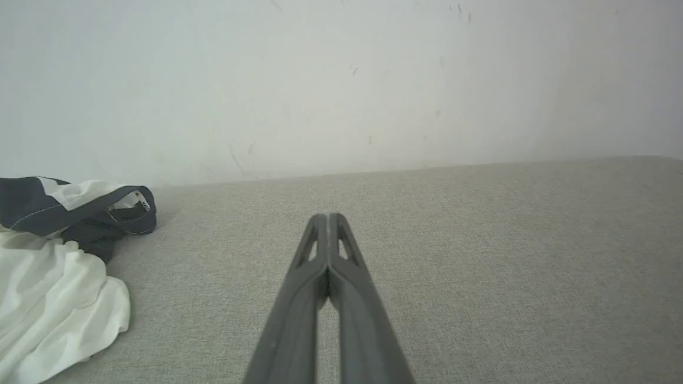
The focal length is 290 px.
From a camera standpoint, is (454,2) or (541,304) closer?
(541,304)

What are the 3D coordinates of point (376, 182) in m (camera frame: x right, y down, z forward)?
(0.049, -0.013, 0.412)

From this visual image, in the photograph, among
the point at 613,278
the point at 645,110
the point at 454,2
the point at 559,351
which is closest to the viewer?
the point at 559,351

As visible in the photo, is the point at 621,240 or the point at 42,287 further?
the point at 621,240

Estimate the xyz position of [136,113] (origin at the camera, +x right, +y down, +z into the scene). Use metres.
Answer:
(-0.357, -0.137, 0.488)

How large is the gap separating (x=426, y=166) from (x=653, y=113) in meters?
0.464

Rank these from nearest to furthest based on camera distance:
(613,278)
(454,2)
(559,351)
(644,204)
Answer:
(559,351), (613,278), (644,204), (454,2)

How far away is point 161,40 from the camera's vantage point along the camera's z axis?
0.420 metres

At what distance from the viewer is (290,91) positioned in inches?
19.06

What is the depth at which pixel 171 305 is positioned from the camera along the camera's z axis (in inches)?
9.81

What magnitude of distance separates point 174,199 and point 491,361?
40.4cm

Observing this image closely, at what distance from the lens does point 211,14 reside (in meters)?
0.404

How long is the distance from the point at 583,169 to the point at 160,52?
668mm

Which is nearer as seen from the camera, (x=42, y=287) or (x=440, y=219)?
(x=42, y=287)

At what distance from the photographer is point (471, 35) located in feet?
1.466

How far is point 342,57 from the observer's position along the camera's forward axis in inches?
17.92

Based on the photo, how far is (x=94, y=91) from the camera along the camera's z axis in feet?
1.504

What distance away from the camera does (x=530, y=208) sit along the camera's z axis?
1.130ft

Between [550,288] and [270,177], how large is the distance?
0.479 m

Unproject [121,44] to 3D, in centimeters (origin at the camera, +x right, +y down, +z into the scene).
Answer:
(-33.7, -22.6, 41.9)

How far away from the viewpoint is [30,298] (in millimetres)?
215

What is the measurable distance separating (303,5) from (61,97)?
43.6 cm

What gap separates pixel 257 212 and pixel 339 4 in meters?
0.319
